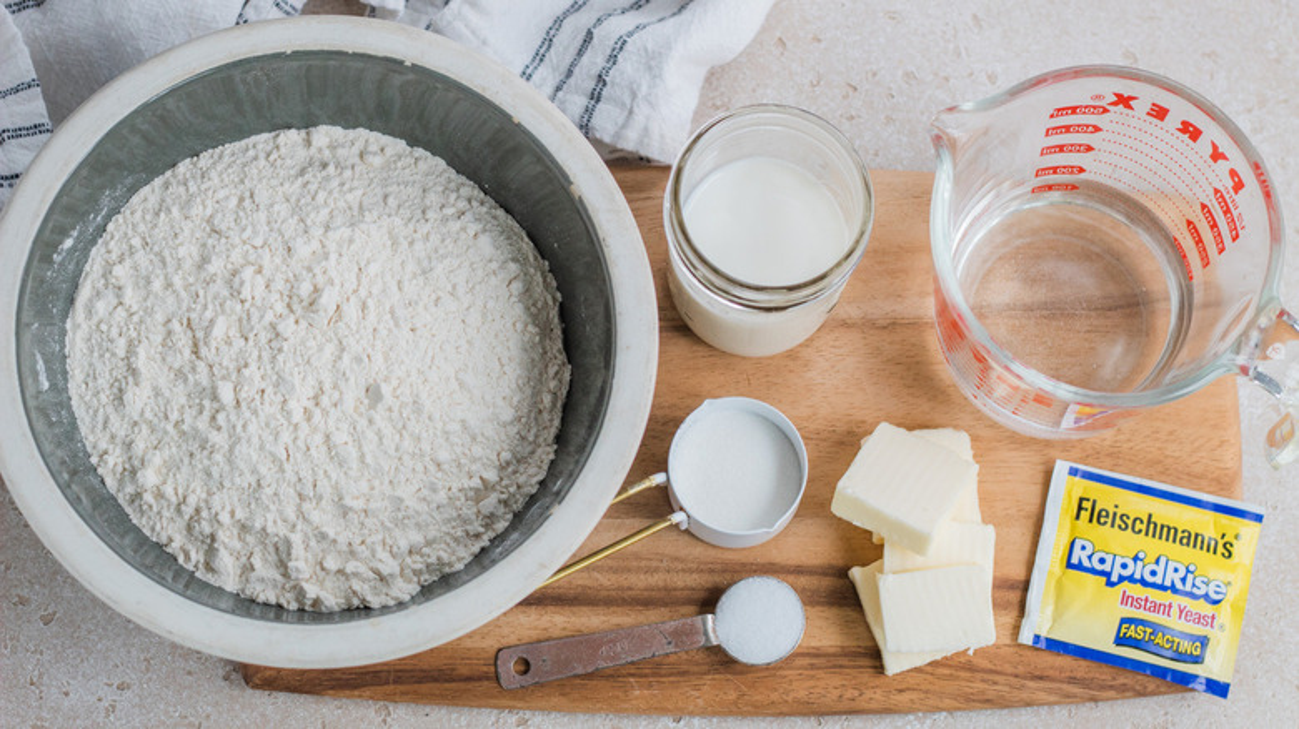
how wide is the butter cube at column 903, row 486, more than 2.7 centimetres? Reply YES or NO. YES
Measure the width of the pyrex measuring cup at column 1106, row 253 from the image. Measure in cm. The estimated width of the pyrex measuring cup at column 1106, row 253 is 14.6 centimetres.
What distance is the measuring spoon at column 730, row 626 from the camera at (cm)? The depth of the measuring spoon at column 730, row 626 is 57.8 centimetres.
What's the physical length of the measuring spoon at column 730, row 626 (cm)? The actual length of the measuring spoon at column 730, row 626 is close to 11.5 centimetres.
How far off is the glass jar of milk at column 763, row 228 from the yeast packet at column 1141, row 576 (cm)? The Euclidean distance from the yeast packet at column 1141, row 576 to the glass jar of milk at column 763, row 228 measures 19.8 centimetres.
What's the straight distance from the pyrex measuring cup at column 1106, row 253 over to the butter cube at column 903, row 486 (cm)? Taking depth into account, the pyrex measuring cup at column 1106, row 253 and the butter cube at column 903, row 486 are 13.5 centimetres apart.
